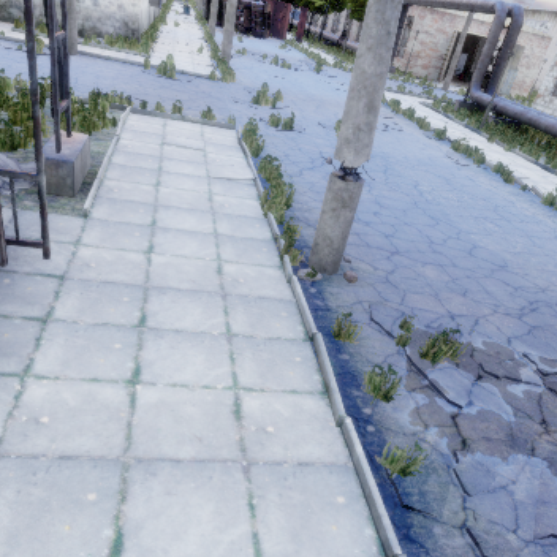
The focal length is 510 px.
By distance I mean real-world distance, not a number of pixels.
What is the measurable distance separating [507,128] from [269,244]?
2168 centimetres

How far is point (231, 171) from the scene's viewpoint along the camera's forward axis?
11722mm

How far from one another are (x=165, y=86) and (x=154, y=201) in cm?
1206

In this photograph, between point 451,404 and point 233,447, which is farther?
point 451,404

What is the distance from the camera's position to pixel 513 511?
4.27 meters

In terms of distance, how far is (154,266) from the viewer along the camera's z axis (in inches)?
280

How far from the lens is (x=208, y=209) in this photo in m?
9.51

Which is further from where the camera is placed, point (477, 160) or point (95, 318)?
point (477, 160)

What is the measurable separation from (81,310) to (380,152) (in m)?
13.2

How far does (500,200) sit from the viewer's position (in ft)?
48.1

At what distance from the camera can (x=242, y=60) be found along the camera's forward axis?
32.7 metres

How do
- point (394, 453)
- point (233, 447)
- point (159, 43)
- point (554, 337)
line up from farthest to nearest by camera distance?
point (159, 43), point (554, 337), point (394, 453), point (233, 447)

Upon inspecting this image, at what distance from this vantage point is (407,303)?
768 centimetres

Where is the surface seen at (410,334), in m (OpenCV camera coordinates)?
(1.74, 0.78, 6.72)

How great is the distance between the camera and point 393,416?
203 inches

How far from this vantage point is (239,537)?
3.49m

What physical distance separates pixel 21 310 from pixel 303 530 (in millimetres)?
3910

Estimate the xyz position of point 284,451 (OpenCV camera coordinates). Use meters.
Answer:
(0.05, 1.58, 4.39)

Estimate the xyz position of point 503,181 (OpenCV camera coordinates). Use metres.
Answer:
(7.02, -2.87, 16.79)

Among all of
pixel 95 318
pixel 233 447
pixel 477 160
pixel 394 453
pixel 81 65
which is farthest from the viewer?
pixel 81 65

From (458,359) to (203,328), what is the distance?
10.6 ft

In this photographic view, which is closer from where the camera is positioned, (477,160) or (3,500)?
(3,500)

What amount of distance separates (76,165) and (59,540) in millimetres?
6875
